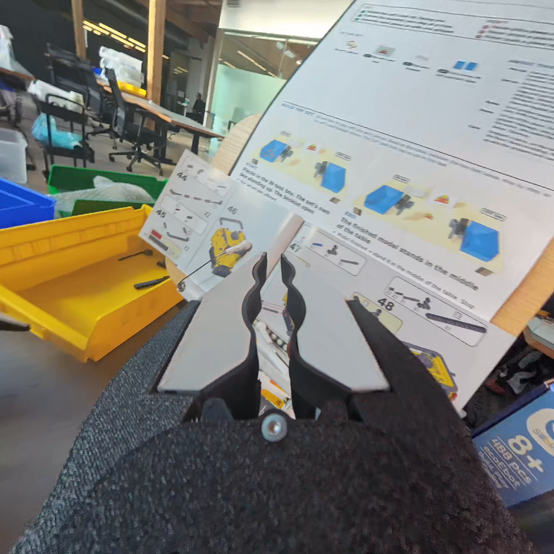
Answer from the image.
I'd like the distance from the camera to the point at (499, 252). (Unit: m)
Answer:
Roughly 0.174 m
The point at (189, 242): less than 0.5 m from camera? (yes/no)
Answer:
Yes
